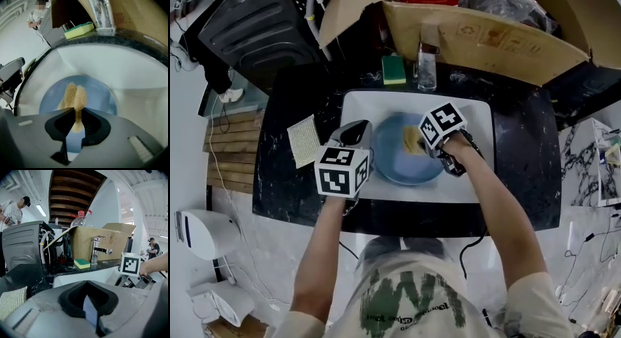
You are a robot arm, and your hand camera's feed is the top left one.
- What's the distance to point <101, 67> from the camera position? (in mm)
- Approximately 125 millimeters.
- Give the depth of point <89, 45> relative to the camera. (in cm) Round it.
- About 10 centimeters.
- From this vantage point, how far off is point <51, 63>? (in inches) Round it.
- Looks like 8 inches.
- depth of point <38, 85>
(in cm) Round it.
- Close to 17 centimeters.
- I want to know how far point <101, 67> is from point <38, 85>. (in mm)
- It comes to 258 millimeters.
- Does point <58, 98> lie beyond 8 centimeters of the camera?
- Yep.
